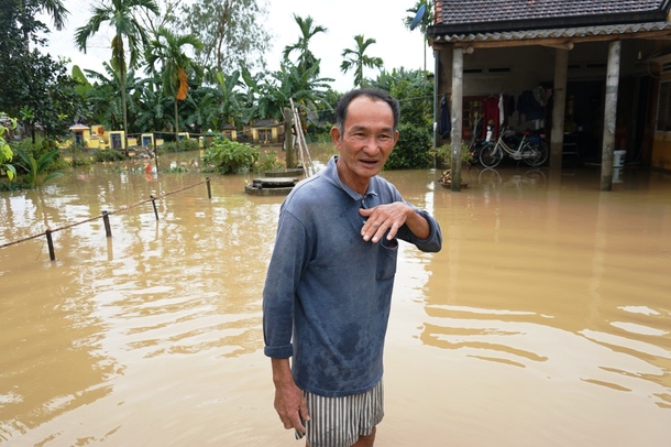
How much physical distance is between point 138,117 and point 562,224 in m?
23.9

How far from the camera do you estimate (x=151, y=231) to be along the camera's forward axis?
7928mm

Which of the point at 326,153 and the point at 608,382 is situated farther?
the point at 326,153

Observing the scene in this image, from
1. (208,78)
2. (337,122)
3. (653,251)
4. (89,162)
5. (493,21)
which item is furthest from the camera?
(208,78)

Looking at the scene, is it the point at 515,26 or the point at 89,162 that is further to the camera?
the point at 89,162

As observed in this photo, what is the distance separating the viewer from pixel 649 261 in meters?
5.47

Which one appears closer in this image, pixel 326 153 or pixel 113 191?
pixel 113 191

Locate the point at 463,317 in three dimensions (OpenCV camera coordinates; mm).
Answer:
(1069, 785, 4324)

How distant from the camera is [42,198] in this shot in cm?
1224

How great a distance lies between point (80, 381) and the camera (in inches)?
134

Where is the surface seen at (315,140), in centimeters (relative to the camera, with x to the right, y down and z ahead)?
(-118, -481, 2990)

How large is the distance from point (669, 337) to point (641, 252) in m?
2.31

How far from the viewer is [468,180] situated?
12202 millimetres

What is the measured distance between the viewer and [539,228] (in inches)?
281

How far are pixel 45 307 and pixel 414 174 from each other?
35.5 ft

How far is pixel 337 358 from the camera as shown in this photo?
1874 mm

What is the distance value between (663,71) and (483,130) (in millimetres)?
4328

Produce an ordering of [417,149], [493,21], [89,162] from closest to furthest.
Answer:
[493,21] < [417,149] < [89,162]

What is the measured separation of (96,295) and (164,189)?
27.9ft

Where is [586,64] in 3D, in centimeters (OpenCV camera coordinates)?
(680, -430, 1411)

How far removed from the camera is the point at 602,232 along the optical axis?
6755 mm

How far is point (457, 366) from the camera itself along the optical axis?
3.52 m

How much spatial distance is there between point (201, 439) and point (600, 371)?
8.22ft
